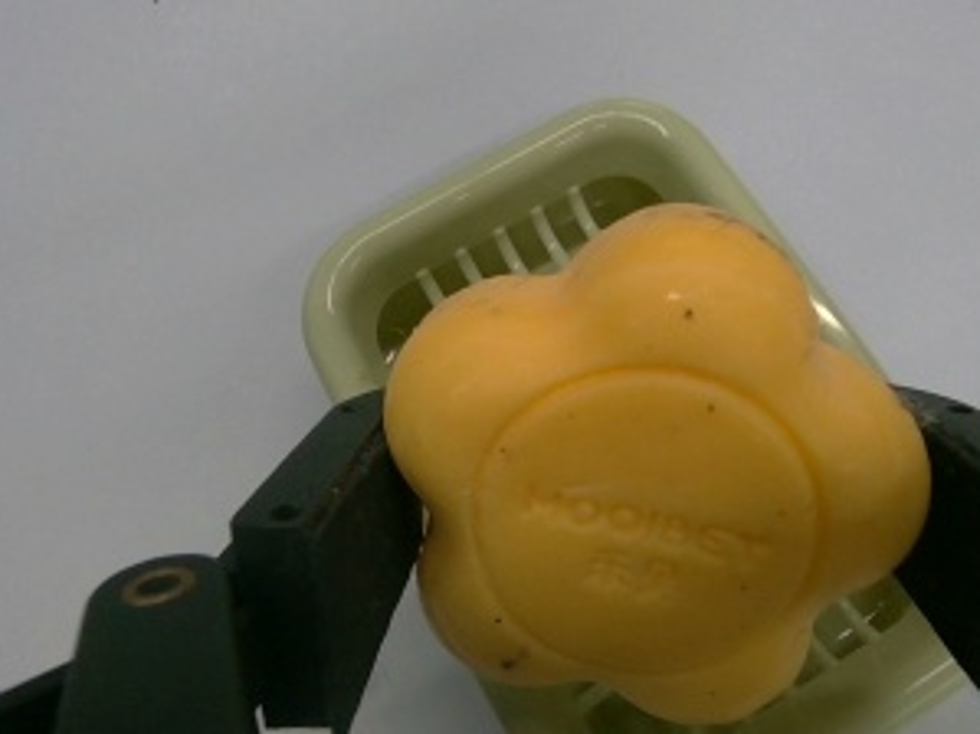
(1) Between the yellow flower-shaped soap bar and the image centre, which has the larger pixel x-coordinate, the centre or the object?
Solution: the object
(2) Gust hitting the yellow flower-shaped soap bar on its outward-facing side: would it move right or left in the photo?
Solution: left
